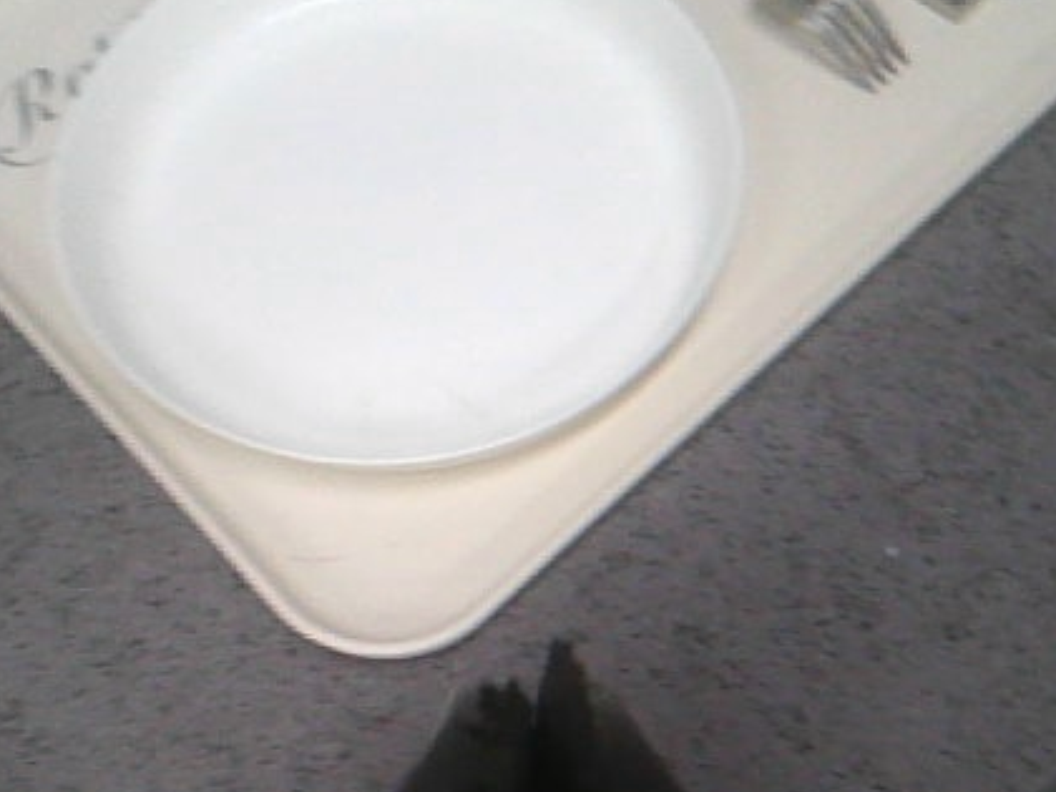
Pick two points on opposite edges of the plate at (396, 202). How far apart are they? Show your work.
Real size ≈ 18.3 cm
Edges: (54, 204), (737, 204)
Size in pixels = 737 − 54 = 683 px
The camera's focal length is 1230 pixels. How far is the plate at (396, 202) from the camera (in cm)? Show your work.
Distance = focal length × real size ÷ size in pixels = 1230 × 18.3 ÷ 683 = 33.0 cm
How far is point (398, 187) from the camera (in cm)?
34.8
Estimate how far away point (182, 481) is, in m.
0.31
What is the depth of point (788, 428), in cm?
31.0
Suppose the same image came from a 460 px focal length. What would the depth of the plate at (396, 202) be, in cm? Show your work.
Distance = focal length × real size ÷ size in pixels = 460 × 18.3 ÷ 683 = 12.3 cm
